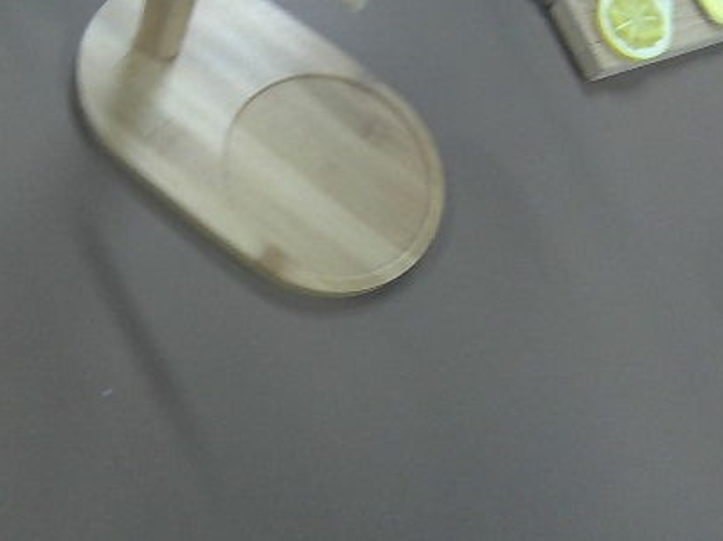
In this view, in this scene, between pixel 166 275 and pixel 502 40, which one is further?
pixel 502 40

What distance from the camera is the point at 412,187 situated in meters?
0.474

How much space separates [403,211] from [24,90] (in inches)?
8.19

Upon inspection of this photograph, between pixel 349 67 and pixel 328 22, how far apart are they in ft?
0.127

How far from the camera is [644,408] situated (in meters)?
0.494

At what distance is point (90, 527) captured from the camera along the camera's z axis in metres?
0.372

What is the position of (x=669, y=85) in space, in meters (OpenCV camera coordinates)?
(0.219, -0.132, 0.587)

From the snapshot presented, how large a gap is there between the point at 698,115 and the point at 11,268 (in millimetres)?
460

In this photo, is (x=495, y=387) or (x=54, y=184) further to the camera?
(x=495, y=387)

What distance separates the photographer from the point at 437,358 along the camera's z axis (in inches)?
18.00

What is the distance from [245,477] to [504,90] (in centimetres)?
29.0

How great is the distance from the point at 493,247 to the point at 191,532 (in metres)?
0.230

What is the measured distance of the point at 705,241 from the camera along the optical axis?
553mm

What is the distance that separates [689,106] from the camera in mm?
588

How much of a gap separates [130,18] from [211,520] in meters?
0.261

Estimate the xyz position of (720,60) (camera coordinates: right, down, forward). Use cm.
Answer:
(26.8, -15.7, 61.5)

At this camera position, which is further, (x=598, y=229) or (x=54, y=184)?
(x=598, y=229)

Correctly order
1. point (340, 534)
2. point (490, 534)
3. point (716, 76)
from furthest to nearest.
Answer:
1. point (716, 76)
2. point (490, 534)
3. point (340, 534)

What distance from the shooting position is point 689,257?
54.4 cm

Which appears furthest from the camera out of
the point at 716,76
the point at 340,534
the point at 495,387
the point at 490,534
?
the point at 716,76

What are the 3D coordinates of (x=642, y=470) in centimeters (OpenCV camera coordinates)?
(16.0, 11.4, 48.0)

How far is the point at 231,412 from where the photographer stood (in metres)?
0.410

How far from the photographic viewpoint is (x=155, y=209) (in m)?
0.427
